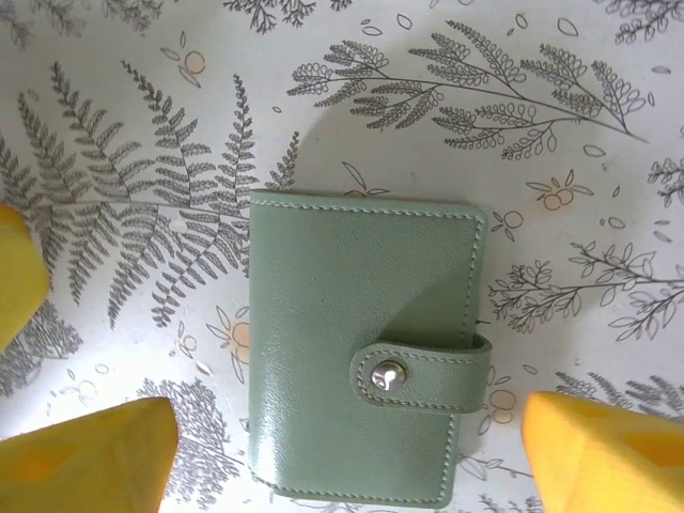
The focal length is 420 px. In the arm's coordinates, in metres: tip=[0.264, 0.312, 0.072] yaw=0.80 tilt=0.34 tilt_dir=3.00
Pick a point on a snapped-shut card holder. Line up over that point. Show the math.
Snapped-shut card holder: at (369, 358)
Where the gripper would land: (372, 354)
Error right in the image ≈ -0.001 m
Error up in the image ≈ -0.001 m
Image right, in the arm's axes = (cos(yaw), sin(yaw)) = (cos(0.80), sin(0.80)) = (0.697, 0.717)
Image up, in the arm's axes = (-sin(yaw), cos(yaw)) = (-0.717, 0.697)
Move = error right · image right + error up · image up = -0.001 · (0.697, 0.717) + (-0.001) · (-0.717, 0.697) = (0.000, -0.001) m
New position = tip + move = (0.264, 0.312) + (0.000, -0.001) = (0.264, 0.311) m
Distance to move = √(0.000² + (-0.001)²) = 0.001 m
Lined up before moving (within 0.02 m)? 0.001 < 0.02, so yes
